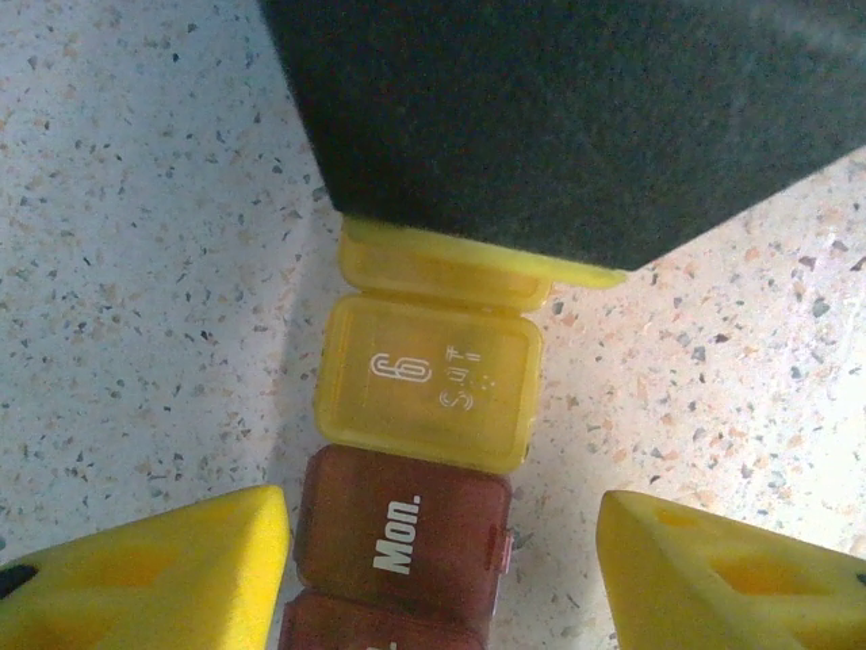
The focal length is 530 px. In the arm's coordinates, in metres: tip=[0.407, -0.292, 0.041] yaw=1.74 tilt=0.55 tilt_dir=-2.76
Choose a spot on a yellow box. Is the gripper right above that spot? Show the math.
Yellow box: at (430, 386)
Where the gripper would land: (442, 512)
Gap right in the image ≈ -0.002 m
Gap up in the image ≈ 0.023 m
Image right, in the arm's axes = (cos(yaw), sin(yaw)) = (cos(1.74), sin(1.74)) = (-0.168, 0.986)
Image up, in the arm's axes = (-sin(yaw), cos(yaw)) = (-0.986, -0.168)
Move = gap right × image right + gap up × image up = -0.002 × (-0.168, 0.986) + 0.023 × (-0.986, -0.168) = (-0.022, -0.006) m
New position = tip + move = (0.407, -0.292) + (-0.022, -0.006) = (0.385, -0.298) m
Distance to move = √((-0.022)² + (-0.006)²) = 0.023 m
Lined up (within 0.02 m)? 0.023 ≥ 0.02, so no
